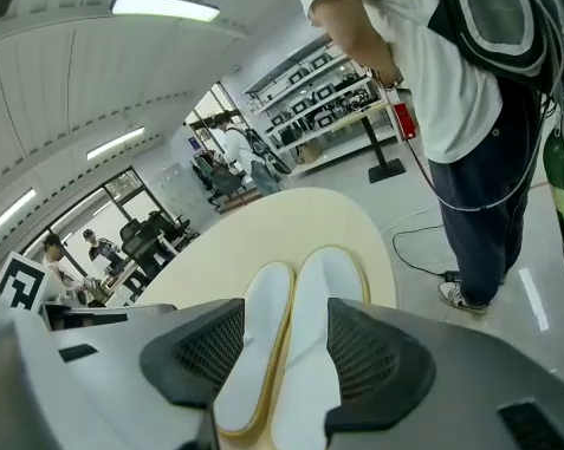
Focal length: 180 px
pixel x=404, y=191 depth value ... 140.2 cm
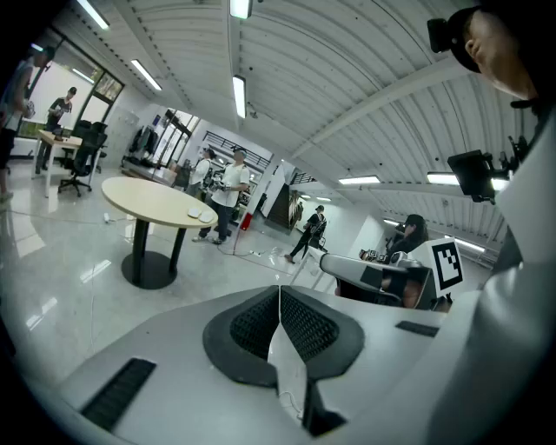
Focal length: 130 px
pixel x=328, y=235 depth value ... 566.5 cm
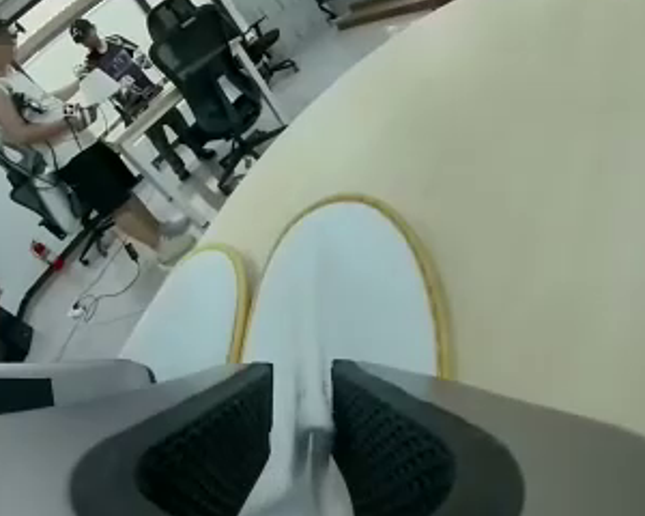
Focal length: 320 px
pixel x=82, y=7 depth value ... 255.3 cm
